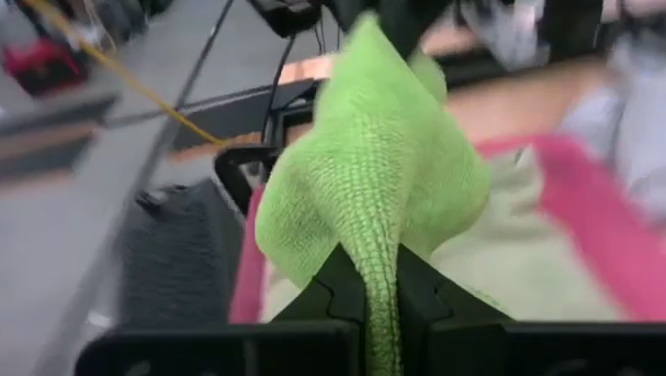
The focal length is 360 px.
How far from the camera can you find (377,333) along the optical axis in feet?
0.235

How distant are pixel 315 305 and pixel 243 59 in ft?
9.283

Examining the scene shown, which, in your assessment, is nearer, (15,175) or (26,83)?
(15,175)

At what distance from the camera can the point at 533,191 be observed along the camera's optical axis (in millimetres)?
254

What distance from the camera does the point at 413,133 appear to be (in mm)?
111

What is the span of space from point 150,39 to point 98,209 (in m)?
2.263

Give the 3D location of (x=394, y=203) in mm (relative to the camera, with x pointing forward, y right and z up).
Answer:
(91, 16, -4)

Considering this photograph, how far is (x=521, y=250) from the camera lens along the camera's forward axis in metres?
0.237

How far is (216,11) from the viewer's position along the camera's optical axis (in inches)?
138.03

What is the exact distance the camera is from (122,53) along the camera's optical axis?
335.5cm

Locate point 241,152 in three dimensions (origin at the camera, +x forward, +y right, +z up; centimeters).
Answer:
(39.3, -10.0, 3.9)

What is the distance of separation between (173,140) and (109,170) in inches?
16.04

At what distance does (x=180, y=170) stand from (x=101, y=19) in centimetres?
244.0

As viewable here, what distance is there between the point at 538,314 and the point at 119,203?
2.069 meters

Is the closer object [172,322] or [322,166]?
[322,166]

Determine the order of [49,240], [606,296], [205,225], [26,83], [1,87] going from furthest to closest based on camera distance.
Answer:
[1,87], [26,83], [49,240], [205,225], [606,296]

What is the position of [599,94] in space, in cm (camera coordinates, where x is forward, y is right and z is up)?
(32.4, 24.8, 8.7)

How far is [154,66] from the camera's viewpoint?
2946 millimetres

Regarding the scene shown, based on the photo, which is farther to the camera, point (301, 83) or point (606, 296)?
point (301, 83)

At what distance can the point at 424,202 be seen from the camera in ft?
0.398

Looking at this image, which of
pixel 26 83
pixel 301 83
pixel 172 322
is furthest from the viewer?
pixel 26 83

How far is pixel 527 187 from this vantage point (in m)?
0.256

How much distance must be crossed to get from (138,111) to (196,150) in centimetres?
85.1
